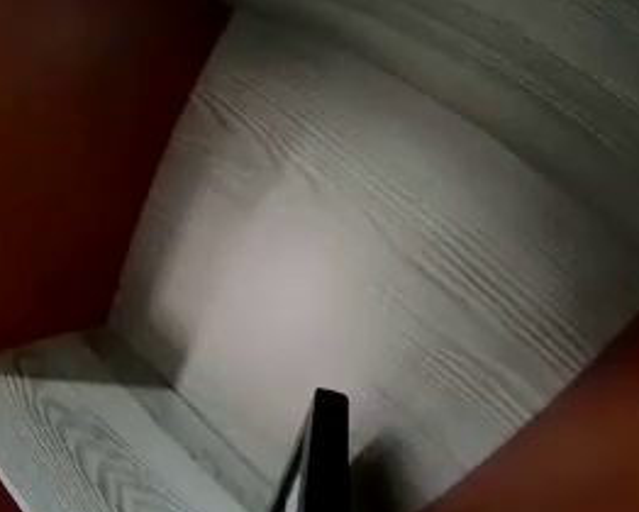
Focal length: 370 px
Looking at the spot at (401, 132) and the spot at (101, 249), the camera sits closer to the spot at (401, 132).
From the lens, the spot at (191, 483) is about 19 centimetres away.
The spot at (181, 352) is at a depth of 23 centimetres.
